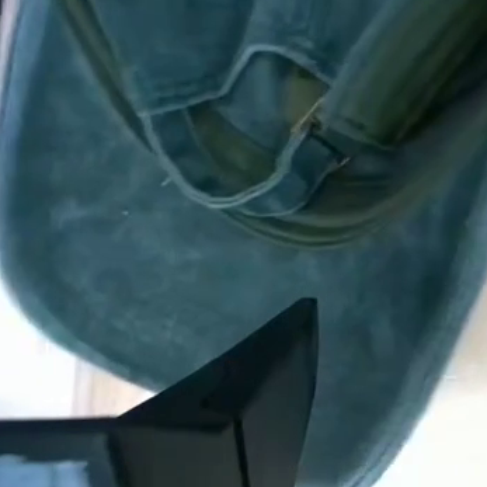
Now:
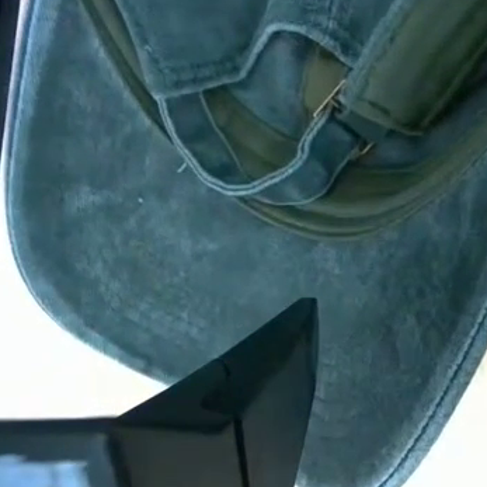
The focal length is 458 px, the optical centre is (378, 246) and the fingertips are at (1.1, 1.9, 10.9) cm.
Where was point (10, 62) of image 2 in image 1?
out of view
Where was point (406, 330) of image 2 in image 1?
[382, 334]
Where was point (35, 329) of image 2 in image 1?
[21, 342]
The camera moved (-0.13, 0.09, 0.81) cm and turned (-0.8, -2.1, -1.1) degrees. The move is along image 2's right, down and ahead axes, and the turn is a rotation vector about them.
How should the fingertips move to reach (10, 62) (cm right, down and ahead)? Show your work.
Match in image 1: out of view, so can't triangulate
Estimated depth ~ 21.1 cm
Right of the camera ~ -17.2 cm
Down from the camera ~ -8.6 cm
Offset = (right, down, depth) - fingertips = (-17.2, -8.6, 21.1) - (1.1, 1.9, 10.9) = (-18.3, -10.5, 10.2) cm
Between the fingers? no
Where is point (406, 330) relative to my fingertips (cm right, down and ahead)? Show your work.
Match in image 1: (382, 334)
Lens distortion: small
Corrected for the turn = (382, 334) rotated by (0.8, 2.1, 1.1) degrees = (397, 328)
Parallax in x = 397 - 406 = -9 px, too small to triangulate
Estimated depth ~ 12.6 cm
Right of the camera = (x - centre x) * depth / focal length = (406 - 378) * 12.6 / 458 = 0.8 cm
Down from the camera = (y - centre y) * depth / focal length = (330 - 246) * 12.6 / 458 = 2.3 cm
Offset = (right, down, depth) - fingertips = (0.8, 2.3, 12.6) - (1.1, 1.9, 10.9) = (-0.3, 0.4, 1.7) cm
Between the fingers? maybe
